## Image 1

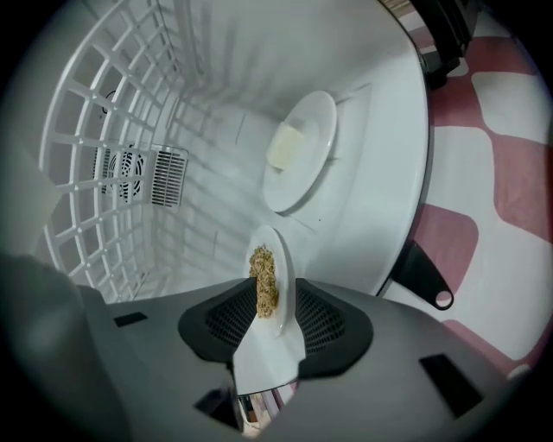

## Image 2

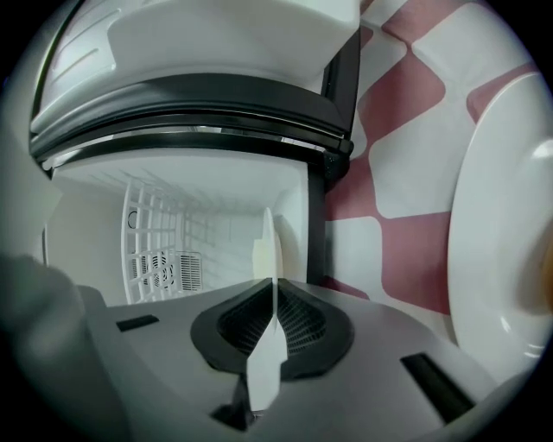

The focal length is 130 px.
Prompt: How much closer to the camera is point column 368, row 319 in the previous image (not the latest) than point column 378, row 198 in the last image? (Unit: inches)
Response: 2.2 inches.

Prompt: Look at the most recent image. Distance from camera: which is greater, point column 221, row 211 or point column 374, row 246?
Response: Point column 221, row 211.

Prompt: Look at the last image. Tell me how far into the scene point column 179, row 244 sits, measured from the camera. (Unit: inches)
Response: Around 10.6 inches.

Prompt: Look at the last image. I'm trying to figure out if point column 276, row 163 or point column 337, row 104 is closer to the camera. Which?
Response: Point column 337, row 104.

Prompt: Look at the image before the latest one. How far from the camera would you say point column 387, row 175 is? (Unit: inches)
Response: Around 2.4 inches.

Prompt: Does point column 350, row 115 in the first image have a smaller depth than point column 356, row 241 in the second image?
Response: Yes.

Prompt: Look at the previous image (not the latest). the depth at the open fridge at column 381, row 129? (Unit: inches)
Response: Around 2.5 inches.

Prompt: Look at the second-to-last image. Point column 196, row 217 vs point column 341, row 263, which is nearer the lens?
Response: Point column 341, row 263.

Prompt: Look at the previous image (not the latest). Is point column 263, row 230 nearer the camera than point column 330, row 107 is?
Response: No.

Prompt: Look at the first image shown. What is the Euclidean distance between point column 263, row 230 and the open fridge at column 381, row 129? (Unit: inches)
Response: Around 6.8 inches.

